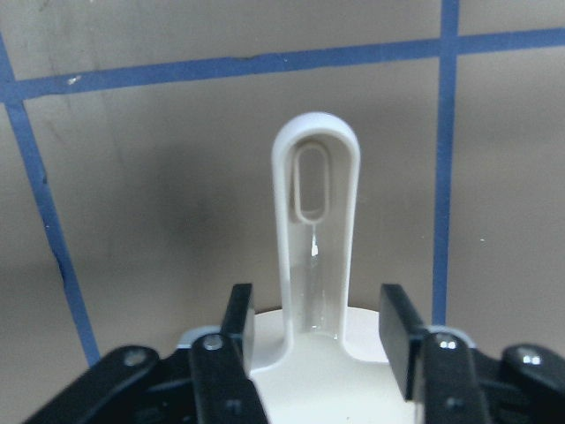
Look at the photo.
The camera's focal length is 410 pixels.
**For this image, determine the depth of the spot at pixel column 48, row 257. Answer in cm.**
around 24.6 centimetres

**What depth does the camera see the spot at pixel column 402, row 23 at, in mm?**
around 221 millimetres

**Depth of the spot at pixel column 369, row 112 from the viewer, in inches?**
around 9.2 inches

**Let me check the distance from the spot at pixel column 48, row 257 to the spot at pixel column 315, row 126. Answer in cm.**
around 17.8 centimetres

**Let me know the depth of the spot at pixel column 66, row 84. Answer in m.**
around 0.220 metres

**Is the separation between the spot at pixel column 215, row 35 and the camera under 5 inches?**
no

